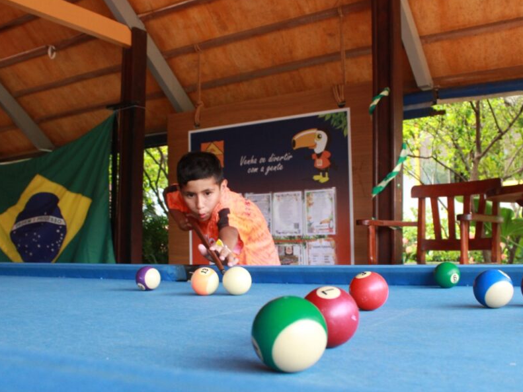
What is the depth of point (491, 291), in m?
1.323
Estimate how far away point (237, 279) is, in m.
1.755
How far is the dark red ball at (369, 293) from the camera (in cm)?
131.4
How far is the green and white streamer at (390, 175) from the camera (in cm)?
399.2
